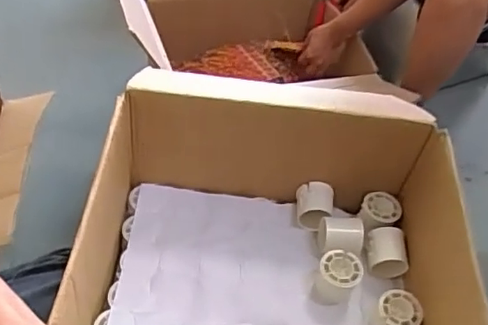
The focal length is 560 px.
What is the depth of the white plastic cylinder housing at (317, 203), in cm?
81.8
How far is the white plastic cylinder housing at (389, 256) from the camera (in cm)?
77.9
